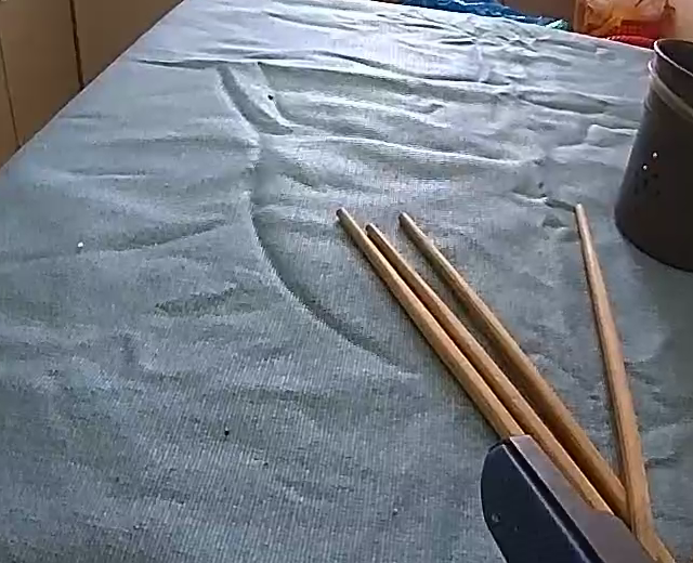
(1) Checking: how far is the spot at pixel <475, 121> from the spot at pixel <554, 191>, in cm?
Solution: about 9.0 centimetres
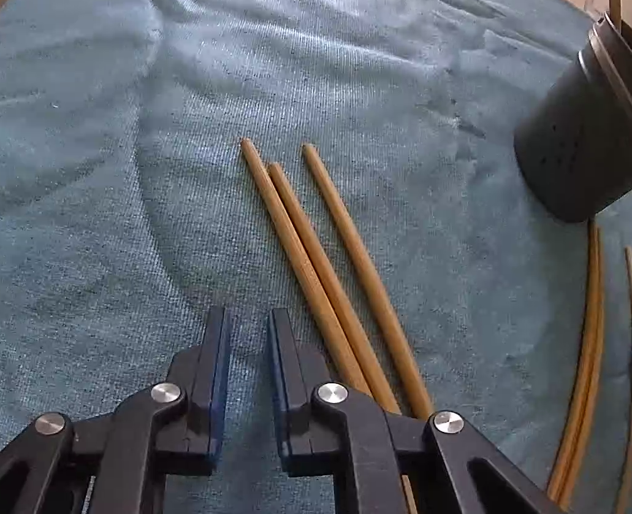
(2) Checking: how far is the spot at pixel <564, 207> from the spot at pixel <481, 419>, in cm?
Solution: about 12.4 centimetres
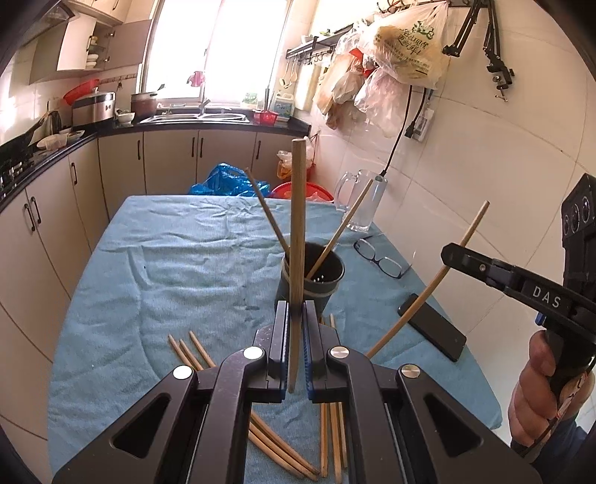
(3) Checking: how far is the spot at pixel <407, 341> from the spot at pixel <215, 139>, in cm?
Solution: about 140.4 centimetres
